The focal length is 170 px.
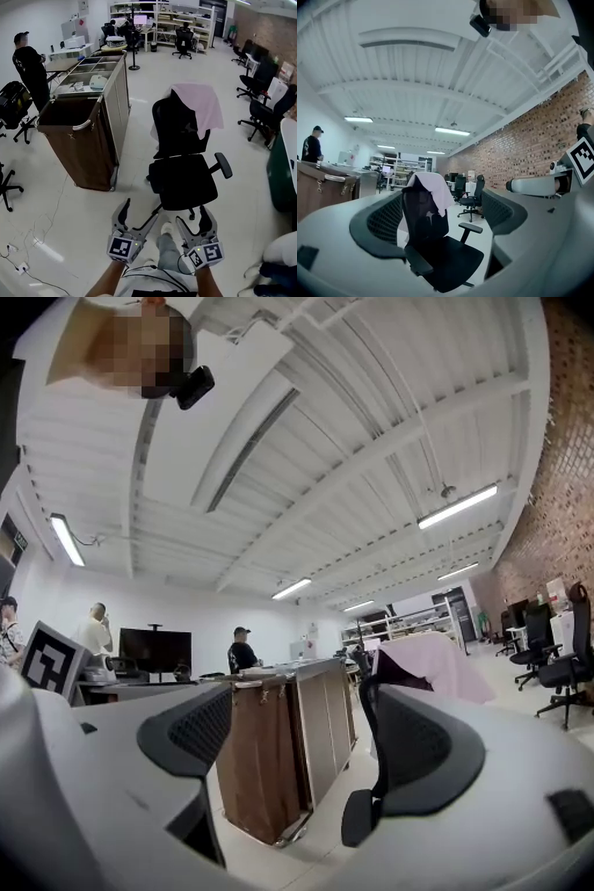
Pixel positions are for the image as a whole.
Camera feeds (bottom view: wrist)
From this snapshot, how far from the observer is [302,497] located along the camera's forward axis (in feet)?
6.453

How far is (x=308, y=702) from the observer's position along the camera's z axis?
0.920 meters

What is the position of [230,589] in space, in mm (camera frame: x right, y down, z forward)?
(-1661, -102, 4235)

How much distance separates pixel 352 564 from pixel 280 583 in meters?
1.527

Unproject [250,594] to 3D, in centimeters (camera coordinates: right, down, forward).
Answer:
(-124.4, 1.5, 457.2)

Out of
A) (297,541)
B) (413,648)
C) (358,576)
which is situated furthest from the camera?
(358,576)

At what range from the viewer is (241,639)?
268.6cm

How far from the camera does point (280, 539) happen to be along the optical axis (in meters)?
2.769

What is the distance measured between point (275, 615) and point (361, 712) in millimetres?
3281

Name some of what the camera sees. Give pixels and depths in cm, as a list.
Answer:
- ribbed white ceiling (313, 438): 130.9 cm

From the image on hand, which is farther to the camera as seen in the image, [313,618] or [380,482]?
[313,618]

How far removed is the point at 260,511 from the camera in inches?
85.19

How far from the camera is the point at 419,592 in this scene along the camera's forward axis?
4.908 meters

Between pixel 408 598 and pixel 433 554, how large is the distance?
203.0 cm

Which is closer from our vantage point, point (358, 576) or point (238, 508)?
point (238, 508)

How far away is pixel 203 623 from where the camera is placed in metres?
3.572

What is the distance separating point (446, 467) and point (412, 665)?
246.8cm

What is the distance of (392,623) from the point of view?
5.347 metres
